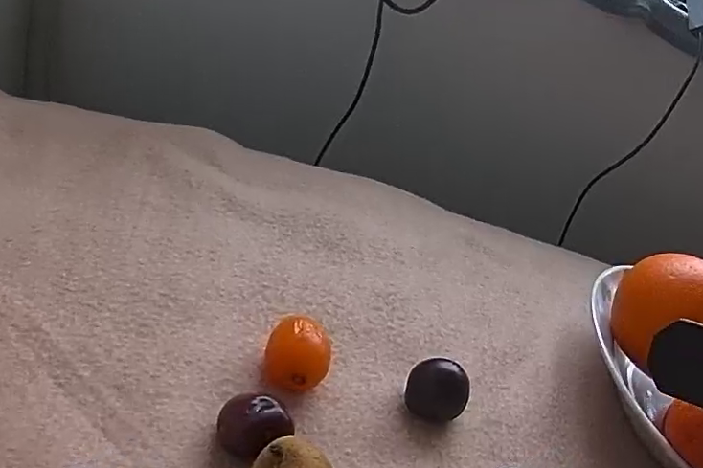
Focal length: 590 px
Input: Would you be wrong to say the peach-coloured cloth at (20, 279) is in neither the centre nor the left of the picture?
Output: Yes.
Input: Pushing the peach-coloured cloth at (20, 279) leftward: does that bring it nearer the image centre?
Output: No.
